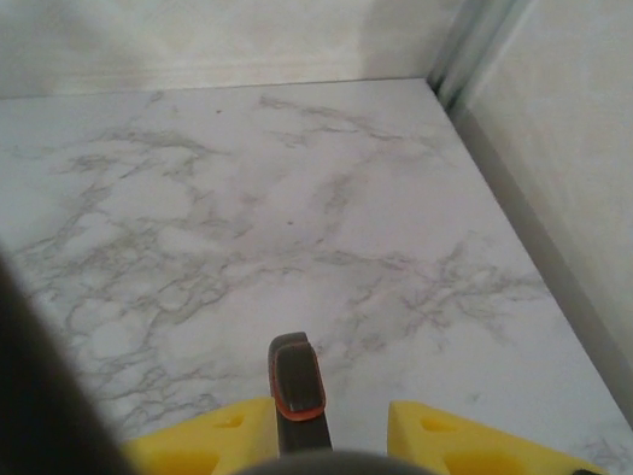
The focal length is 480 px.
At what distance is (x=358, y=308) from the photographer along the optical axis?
1.036 feet

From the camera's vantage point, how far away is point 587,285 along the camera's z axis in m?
0.360

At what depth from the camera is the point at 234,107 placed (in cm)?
38.8

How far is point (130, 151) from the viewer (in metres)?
0.344

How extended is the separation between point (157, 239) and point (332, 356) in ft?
0.444

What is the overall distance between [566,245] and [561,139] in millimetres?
84

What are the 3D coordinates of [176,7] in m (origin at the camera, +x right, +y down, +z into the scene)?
(-0.095, -0.156, 0.324)

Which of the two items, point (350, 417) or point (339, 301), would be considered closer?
point (350, 417)

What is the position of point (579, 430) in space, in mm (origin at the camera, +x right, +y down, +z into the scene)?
(171, 126, 301)

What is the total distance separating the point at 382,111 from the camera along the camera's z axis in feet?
1.393

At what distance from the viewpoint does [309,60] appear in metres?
0.402

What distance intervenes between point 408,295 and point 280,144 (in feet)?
0.510

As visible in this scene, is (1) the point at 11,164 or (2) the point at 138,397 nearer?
(2) the point at 138,397

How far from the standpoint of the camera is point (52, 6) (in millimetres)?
299

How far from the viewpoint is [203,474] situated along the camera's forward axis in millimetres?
70

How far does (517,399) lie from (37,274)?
0.308 m

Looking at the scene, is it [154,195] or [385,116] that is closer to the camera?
[154,195]
